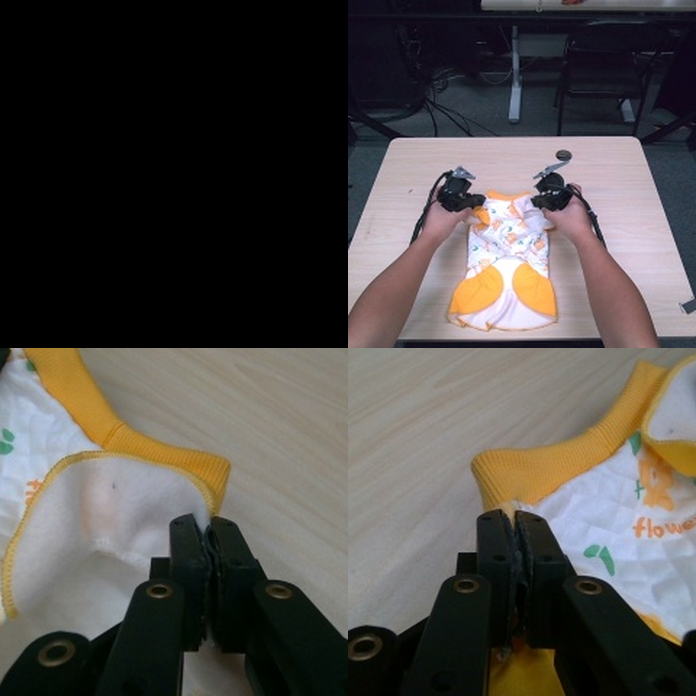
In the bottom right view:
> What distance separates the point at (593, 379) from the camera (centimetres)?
22.4
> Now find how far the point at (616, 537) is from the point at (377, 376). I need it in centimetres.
17.8
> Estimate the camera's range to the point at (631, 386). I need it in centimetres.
14.3
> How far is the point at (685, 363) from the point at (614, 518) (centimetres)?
7.9
